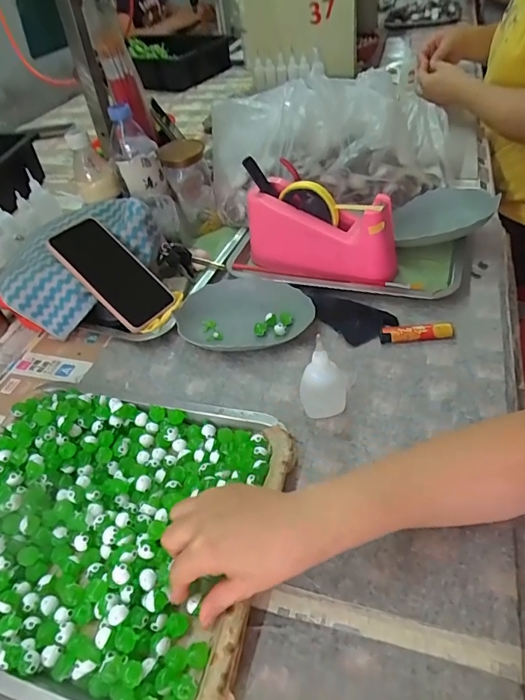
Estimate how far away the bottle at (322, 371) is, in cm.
44.9
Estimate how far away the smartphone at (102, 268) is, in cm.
57.8
